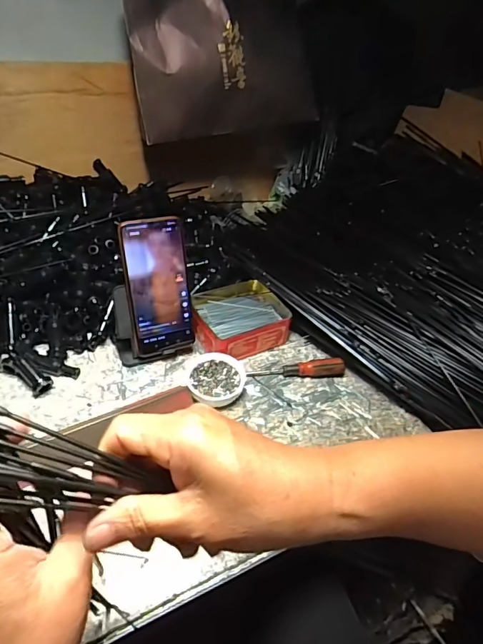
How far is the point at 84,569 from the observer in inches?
8.70

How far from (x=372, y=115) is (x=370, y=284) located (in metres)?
0.414

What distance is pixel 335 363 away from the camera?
0.575 m

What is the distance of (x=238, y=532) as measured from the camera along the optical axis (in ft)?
0.674

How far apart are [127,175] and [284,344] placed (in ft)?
1.304

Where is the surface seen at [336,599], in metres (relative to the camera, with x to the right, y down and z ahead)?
(0.118, 0.342, 0.542)

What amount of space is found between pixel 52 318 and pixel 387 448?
0.455 meters

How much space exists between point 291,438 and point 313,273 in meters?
0.240

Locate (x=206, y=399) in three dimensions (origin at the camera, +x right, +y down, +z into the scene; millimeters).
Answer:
(-41, 91, 519)

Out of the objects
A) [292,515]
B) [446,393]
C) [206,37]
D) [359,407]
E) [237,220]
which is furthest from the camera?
[237,220]

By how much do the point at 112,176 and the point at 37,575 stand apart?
649 mm

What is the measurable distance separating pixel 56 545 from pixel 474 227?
0.591 m

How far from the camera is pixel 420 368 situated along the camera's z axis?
530mm

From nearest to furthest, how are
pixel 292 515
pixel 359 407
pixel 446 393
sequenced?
pixel 292 515, pixel 446 393, pixel 359 407

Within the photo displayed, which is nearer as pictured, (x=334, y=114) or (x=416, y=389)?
(x=416, y=389)

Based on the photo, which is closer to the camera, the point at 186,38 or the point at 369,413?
the point at 369,413

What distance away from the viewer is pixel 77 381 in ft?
1.778

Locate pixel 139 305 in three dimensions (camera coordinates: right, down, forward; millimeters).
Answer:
(-125, -20, 541)

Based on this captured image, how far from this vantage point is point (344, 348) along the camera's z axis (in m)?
0.570

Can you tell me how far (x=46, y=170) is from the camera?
2.210 ft

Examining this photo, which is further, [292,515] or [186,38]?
[186,38]

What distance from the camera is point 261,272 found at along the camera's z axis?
0.634 m

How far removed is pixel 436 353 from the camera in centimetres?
52.8
